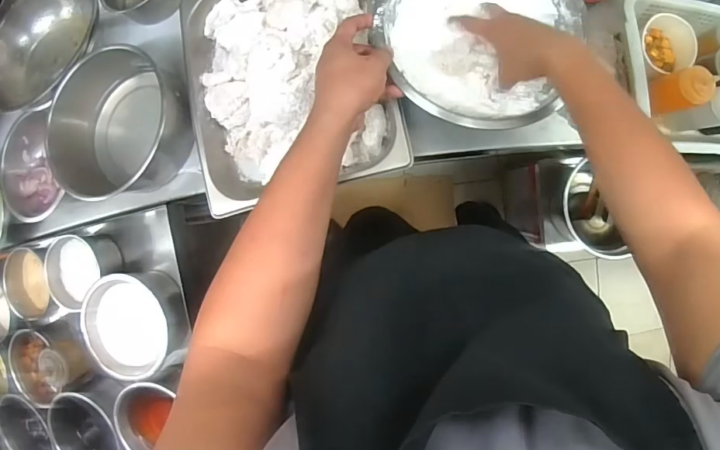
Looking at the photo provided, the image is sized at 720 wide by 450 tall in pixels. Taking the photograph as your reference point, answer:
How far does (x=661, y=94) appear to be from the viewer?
1.739 ft

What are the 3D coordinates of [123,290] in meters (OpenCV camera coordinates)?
(-0.351, 0.082, 0.634)

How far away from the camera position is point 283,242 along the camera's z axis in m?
0.426

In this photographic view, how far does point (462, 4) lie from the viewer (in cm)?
58.6

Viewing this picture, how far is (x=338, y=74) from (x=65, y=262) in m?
0.544

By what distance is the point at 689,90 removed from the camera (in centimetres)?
48.0

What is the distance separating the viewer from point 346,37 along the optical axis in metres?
0.495

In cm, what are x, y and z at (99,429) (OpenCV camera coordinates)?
(-50.9, 35.2, 74.2)

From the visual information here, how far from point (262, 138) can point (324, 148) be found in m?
0.204

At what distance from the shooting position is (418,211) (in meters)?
1.393

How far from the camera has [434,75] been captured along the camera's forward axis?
59.3cm

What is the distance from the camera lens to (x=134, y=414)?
0.661 m

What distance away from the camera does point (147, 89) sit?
671mm

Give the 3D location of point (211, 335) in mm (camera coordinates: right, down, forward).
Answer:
(-129, 89, 386)
